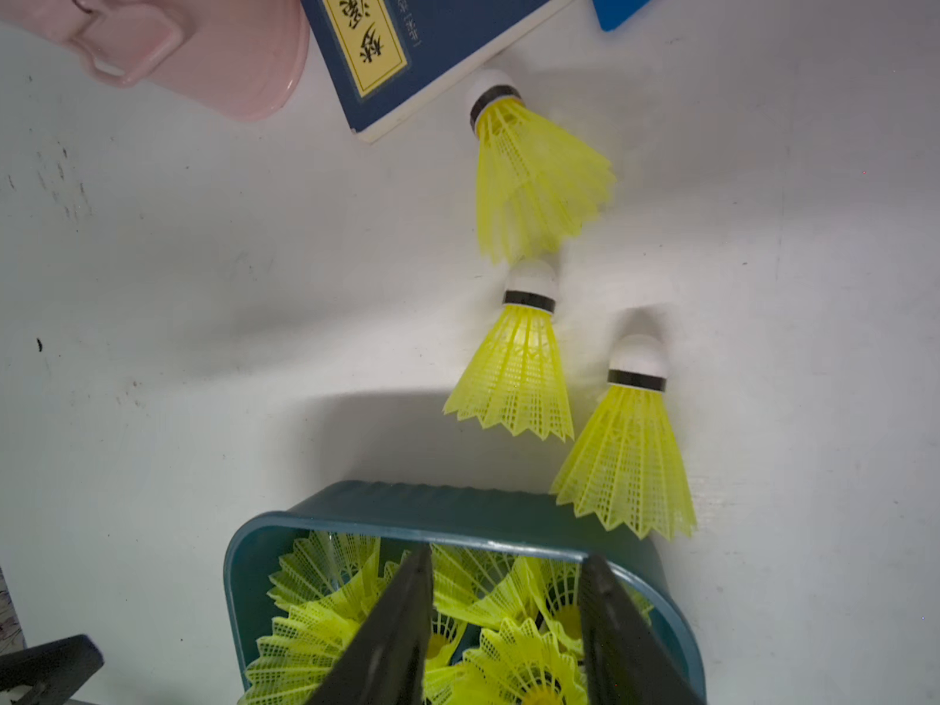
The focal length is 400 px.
Along the gripper's forward direction, how far do the fingertips have left to the blue book seen at <411, 50>?
Answer:
0.178 m
Should the hand be moved left or right to match up with the blue book seen at <411, 50>?
Answer:
left
Is the pink pen cup seen at <202, 56> positioned less than 0.33 m from the arm's fingertips?
Answer:
yes
